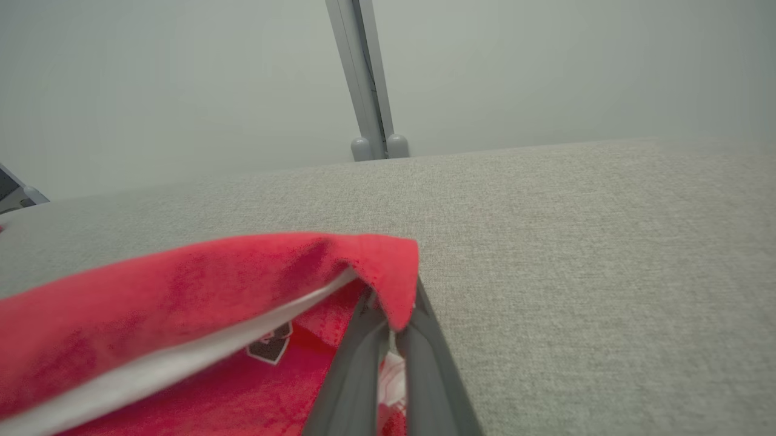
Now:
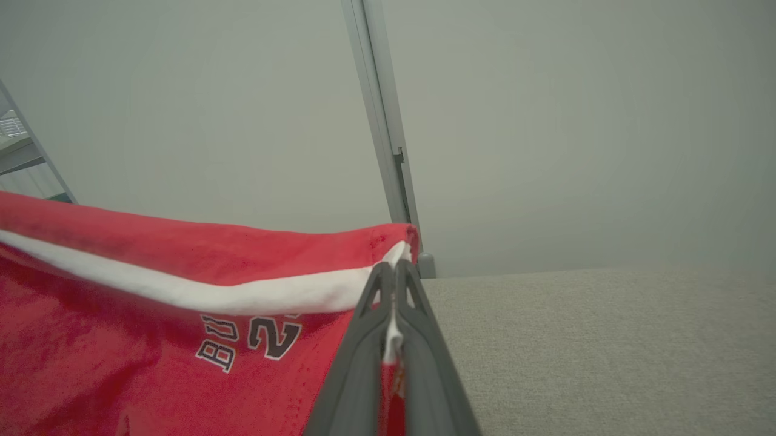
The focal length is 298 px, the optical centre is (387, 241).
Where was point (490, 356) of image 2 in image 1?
[506, 277]
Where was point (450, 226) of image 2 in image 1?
[430, 93]
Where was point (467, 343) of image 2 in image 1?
[461, 254]
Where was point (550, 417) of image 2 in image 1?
[650, 414]
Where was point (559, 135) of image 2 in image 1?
out of view
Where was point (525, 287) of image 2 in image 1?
[555, 159]
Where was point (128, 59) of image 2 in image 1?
out of view
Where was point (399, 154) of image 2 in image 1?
out of view
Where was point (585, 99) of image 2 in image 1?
out of view
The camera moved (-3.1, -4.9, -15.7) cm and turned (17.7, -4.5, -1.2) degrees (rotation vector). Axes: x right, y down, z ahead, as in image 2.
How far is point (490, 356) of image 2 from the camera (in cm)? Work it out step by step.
Match in image 1: (506, 277)
Lens distortion: small
With the camera's turn undone = (506, 277) rotated by (-17.7, 4.5, 1.2) degrees = (545, 384)
Parallax in x = 545 - 490 = 55 px
Pixels from centre = 545 - 387 = 158 px
Depth = (focal length × move right - pixels from centre × move ahead) / parallax = (298 × (-3.1) - 158 × (-15.7)) / 55 = (-923.8 - (-2480.6)) / 55 = 1556.8 / 55 = 28.3 cm
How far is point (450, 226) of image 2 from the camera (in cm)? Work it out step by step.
Match in image 1: (430, 93)
Lens distortion: small
With the camera's turn undone = (430, 93) rotated by (-17.7, 4.5, 1.2) degrees = (451, 195)
Parallax in y = 195 - 226 = -31 px
Pixels from centre = 195 - 241 = -46 px
Depth = (focal length × move down - pixels from centre × move ahead) / parallax = (298 × (-4.9) - (-46) × (-15.7)) / (-31) = (-1460.2 - 722.2) / (-31) = -2182.4 / (-31) = 70.4 cm
